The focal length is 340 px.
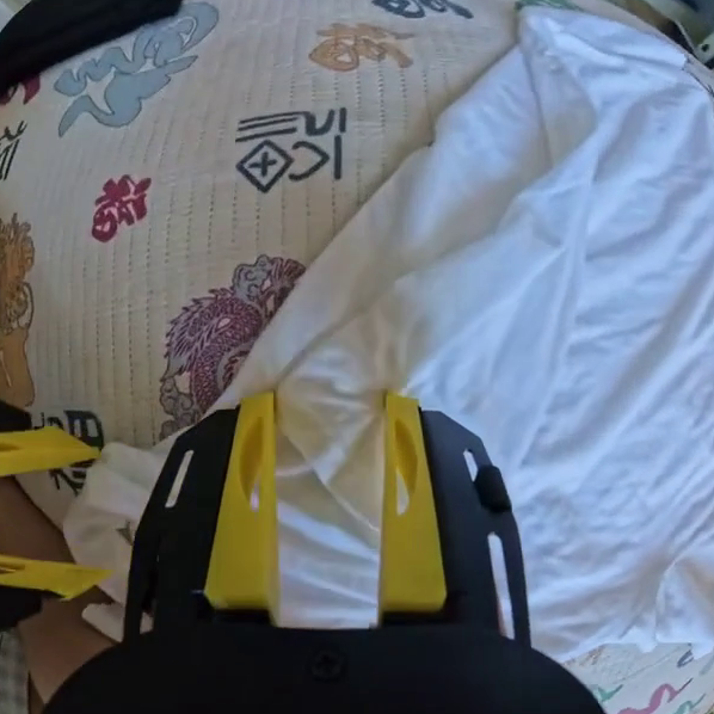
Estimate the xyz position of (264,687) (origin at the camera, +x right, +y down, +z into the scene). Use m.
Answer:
(-0.013, 0.049, 0.033)

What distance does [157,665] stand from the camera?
3.3cm

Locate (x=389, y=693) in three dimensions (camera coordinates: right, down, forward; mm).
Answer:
(6, 49, 34)

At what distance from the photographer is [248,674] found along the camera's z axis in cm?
3.5

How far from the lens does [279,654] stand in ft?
0.126

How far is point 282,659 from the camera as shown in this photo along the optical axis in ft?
0.124

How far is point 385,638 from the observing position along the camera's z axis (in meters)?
0.042

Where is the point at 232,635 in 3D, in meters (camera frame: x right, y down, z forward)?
(-0.020, 0.045, 0.040)

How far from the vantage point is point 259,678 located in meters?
0.034

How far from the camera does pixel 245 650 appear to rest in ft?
0.126

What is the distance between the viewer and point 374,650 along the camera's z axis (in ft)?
0.132

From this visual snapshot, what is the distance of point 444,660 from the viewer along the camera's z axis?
0.127 feet
